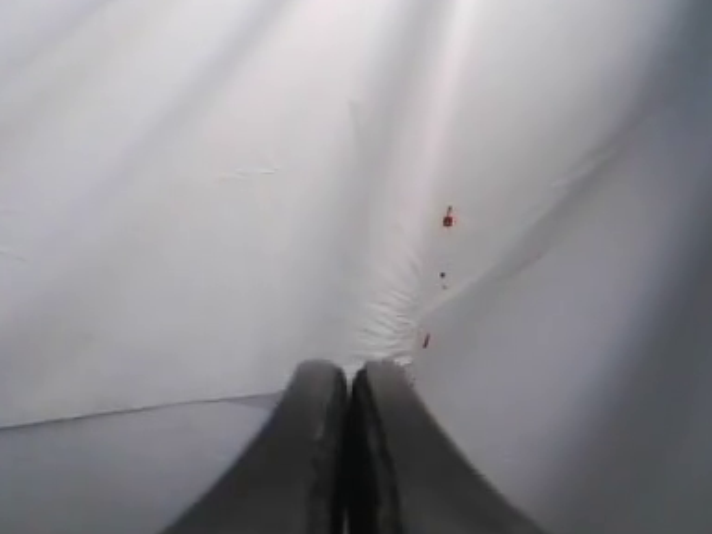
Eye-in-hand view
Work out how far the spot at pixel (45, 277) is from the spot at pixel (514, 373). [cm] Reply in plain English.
As the crow flies, the spot at pixel (45, 277) to the spot at pixel (514, 373) is 52.0 cm.

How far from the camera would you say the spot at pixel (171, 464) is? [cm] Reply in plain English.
The camera sees the spot at pixel (171, 464) at a depth of 100.7 cm.

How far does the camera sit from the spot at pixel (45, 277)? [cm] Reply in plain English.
The camera is separated from the spot at pixel (45, 277) by 98.2 cm.

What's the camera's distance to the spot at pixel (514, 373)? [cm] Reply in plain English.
Seen from the camera, the spot at pixel (514, 373) lies at a depth of 101.4 cm.

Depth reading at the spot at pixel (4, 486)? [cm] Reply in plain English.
The spot at pixel (4, 486) is at a depth of 100.3 cm.

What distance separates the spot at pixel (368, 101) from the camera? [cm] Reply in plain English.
The spot at pixel (368, 101) appears at a camera distance of 96.5 cm.

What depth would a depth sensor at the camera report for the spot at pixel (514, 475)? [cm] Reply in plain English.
The spot at pixel (514, 475) has a depth from the camera of 102.0 cm.

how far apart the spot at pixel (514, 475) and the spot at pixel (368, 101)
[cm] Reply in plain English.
distance from the spot at pixel (514, 475) to the spot at pixel (368, 101) is roughly 43.8 cm

